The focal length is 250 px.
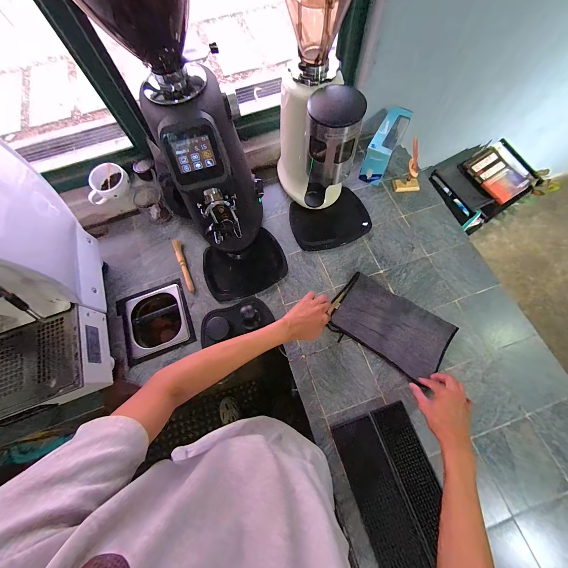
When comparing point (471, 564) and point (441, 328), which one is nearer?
point (471, 564)

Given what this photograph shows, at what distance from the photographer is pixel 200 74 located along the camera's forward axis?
46.2cm

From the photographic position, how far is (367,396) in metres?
0.615

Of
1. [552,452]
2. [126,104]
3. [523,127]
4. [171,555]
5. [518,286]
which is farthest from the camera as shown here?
[518,286]

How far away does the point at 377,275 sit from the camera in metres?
0.727

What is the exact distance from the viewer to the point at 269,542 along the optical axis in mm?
278

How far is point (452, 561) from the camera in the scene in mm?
374

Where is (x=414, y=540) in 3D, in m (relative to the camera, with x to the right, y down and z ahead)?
(0.272, 0.533, 0.515)

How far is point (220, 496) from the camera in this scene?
30.7 cm

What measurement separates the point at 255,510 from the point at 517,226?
8.408 feet

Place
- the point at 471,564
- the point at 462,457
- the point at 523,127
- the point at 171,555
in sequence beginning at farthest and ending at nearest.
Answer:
the point at 523,127 → the point at 462,457 → the point at 471,564 → the point at 171,555

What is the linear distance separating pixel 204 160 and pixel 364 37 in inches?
24.29

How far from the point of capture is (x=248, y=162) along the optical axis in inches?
33.05

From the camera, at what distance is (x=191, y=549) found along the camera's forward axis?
0.774ft

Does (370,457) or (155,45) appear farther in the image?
(370,457)

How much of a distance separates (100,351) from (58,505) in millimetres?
447

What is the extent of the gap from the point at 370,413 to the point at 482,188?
1121mm

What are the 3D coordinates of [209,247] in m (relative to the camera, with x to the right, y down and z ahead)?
(-0.236, -0.116, 0.787)

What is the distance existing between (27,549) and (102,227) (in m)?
0.885

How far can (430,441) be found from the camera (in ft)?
1.882

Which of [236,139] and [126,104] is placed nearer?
[236,139]

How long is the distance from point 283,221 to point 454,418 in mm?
663

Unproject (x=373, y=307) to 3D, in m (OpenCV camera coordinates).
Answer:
(0.247, 0.064, 0.685)
